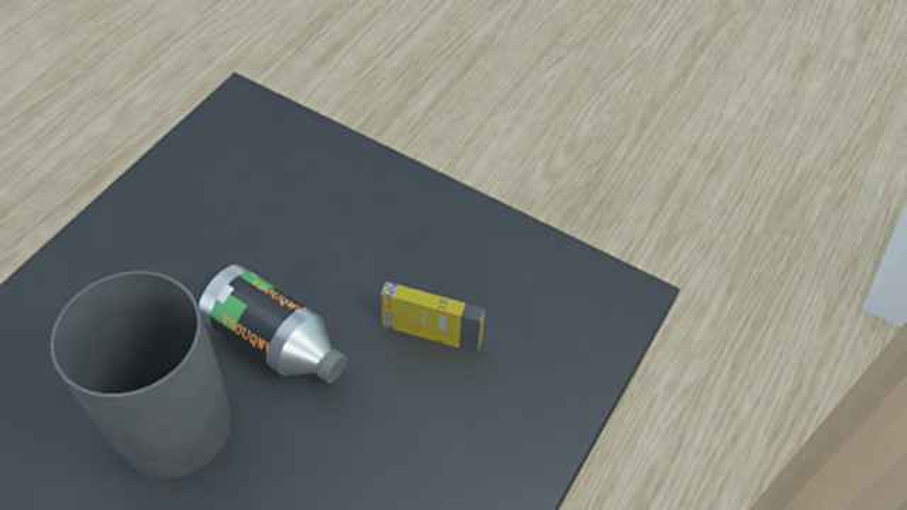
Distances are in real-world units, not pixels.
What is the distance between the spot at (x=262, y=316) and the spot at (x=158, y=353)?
~0.10 m
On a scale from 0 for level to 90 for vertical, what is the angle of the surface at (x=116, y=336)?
~89 degrees
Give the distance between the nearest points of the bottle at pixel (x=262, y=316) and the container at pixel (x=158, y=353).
~0.04 m
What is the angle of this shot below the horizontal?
~55 degrees
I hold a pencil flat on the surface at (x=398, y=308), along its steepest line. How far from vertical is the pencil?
~0 degrees
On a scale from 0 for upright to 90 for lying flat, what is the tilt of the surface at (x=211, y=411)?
~2 degrees
